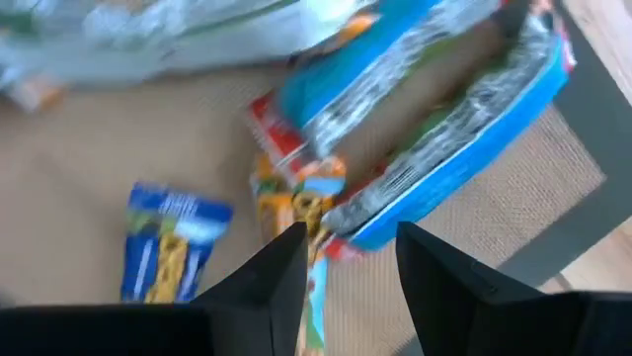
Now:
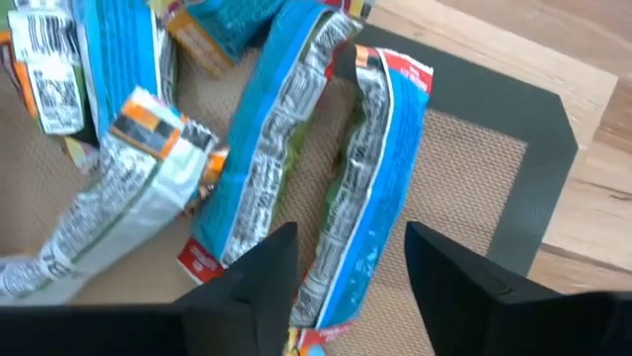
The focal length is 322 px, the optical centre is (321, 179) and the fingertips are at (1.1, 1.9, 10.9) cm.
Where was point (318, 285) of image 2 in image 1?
[377, 199]
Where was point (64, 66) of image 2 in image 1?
out of view
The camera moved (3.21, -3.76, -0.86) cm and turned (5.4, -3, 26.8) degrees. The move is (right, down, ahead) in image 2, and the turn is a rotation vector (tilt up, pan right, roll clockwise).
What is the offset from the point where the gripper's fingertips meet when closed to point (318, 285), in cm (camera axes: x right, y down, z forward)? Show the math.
In image 1: (377, 199)
Lens distortion: small
Corrected for the turn = (377, 199) rotated by (-5.4, 3, -26.8) degrees = (404, 197)
Shift in y = 197 - 285 = -88 px
Pixels from centre = 197 - 179 = 18 px
Depth = (focal length * move down - pixels from centre * move ahead) / shift = (322 * (-3.76) - 18 * (-0.86)) / (-88) = (-1210.72 - (-15.48)) / (-88) = -1195.24 / (-88) = 13.6 cm
Right of the camera = (x - centre x) * depth / focal length = (318 - 321) * 13.6 / 322 = -0.1 cm
Down from the camera = (y - centre y) * depth / focal length = (285 - 179) * 13.6 / 322 = 4.5 cm
From the fingertips = (right, down, depth) - fingertips = (-0.1, 4.5, 13.6) - (1.1, 1.9, 10.9) = (-1.2, 2.6, 2.7) cm
Would closing now pinch that exact spot? no
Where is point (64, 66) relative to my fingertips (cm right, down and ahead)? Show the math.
In image 1: out of view, so can't triangulate
Depth ~ 11.1 cm
Right of the camera = (x - centre x) * depth / focal length = (64 - 321) * 11.1 / 322 = -8.9 cm
Down from the camera = (y - centre y) * depth / focal length = (66 - 179) * 11.1 / 322 = -3.9 cm
From the fingertips = (right, down, depth) - fingertips = (-8.9, -3.9, 11.1) - (1.1, 1.9, 10.9) = (-10.0, -5.8, 0.2) cm
Would closing now pinch that exact spot? no
